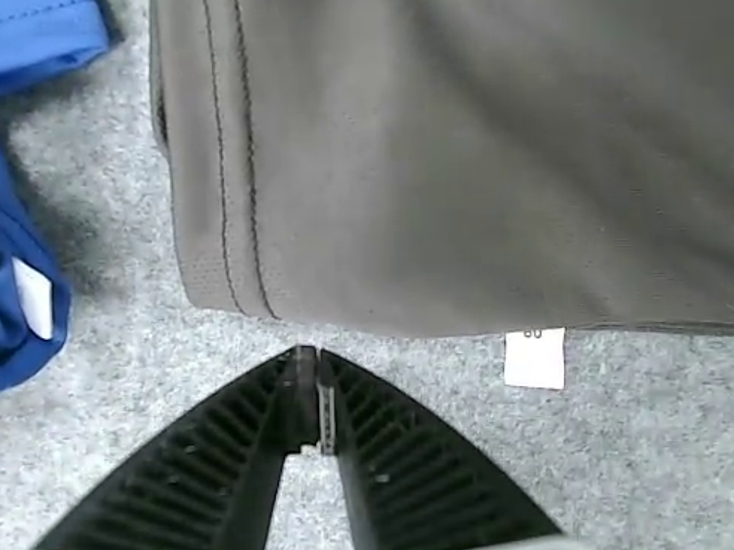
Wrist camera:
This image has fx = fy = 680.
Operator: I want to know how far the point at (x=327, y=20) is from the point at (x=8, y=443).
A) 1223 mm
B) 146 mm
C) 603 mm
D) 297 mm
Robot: B
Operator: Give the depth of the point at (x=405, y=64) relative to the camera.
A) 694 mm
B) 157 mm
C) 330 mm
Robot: B
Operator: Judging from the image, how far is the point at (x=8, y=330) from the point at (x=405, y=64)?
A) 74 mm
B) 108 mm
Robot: B
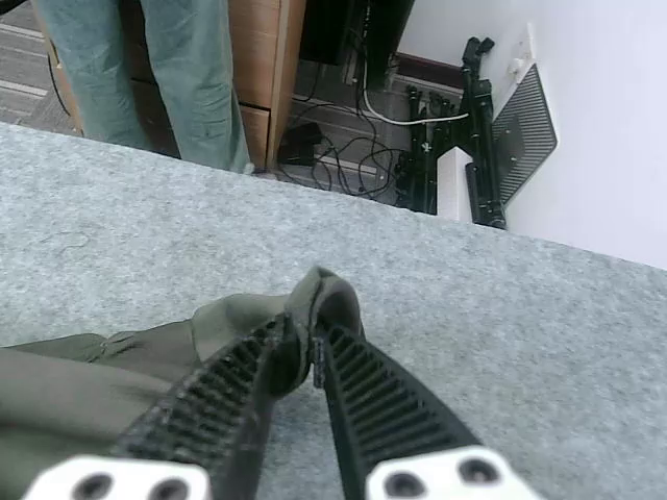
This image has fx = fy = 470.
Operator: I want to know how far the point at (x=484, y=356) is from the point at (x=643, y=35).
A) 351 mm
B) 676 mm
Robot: B
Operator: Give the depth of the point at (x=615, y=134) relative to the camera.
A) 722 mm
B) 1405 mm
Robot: A
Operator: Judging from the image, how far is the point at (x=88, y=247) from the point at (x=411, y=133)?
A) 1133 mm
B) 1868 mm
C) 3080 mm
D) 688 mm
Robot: A
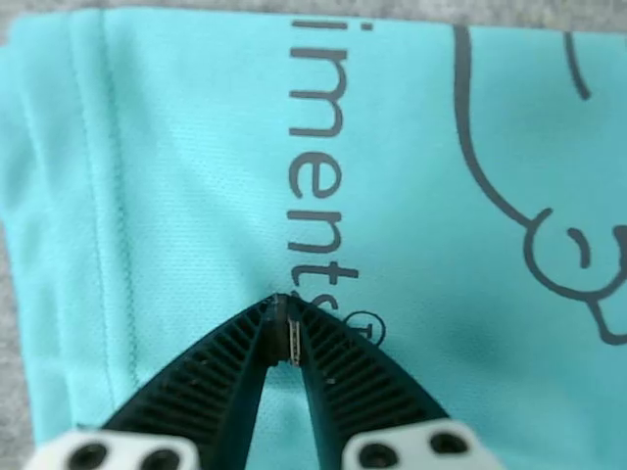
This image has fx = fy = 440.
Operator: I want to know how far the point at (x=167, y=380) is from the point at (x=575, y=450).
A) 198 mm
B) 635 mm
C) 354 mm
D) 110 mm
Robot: D
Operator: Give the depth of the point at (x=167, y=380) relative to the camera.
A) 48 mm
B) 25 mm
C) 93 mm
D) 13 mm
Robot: C
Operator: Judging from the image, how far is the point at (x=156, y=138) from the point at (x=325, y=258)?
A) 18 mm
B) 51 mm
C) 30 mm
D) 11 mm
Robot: B
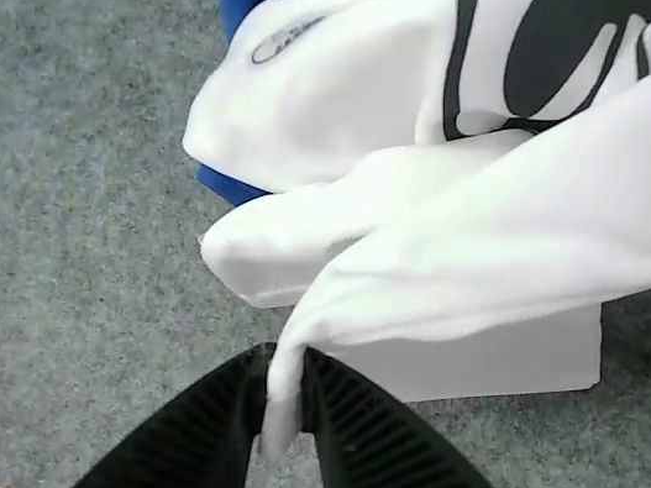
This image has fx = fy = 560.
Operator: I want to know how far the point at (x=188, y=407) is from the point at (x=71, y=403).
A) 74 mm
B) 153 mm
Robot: B
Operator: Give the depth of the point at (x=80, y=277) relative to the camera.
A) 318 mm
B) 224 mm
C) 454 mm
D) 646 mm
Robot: B
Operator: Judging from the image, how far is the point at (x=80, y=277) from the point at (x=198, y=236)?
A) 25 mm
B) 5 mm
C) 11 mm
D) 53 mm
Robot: D
